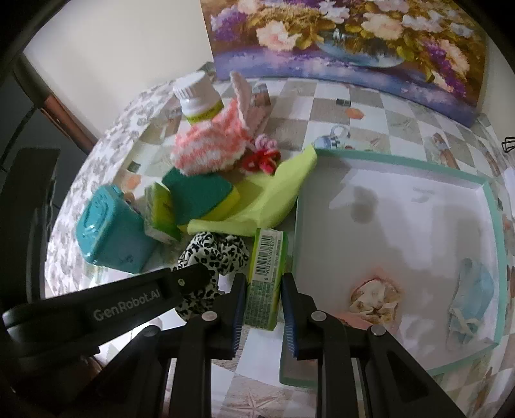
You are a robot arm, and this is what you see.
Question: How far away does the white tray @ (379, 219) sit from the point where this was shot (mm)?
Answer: Looks like 183mm.

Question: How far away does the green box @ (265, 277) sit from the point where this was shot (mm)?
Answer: Looks like 114mm.

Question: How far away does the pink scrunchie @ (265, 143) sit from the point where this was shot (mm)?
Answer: Looks like 223mm.

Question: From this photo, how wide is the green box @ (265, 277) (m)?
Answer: Approximately 0.020m.

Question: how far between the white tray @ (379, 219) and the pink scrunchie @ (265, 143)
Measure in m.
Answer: I'd say 0.156m.

